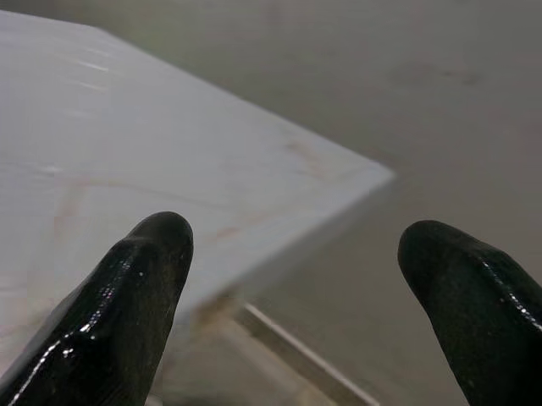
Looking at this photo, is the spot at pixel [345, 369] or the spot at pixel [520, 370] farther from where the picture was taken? The spot at pixel [345, 369]
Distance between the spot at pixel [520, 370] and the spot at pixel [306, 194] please Around 28.4cm
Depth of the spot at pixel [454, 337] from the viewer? Around 7.8cm
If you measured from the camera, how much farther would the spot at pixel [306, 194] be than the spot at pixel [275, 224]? Around 6.3cm
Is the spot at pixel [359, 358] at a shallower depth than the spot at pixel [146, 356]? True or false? False
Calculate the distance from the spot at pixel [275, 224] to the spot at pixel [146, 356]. Around 20.9cm
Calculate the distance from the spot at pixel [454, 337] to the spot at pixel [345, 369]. Around 91.5cm
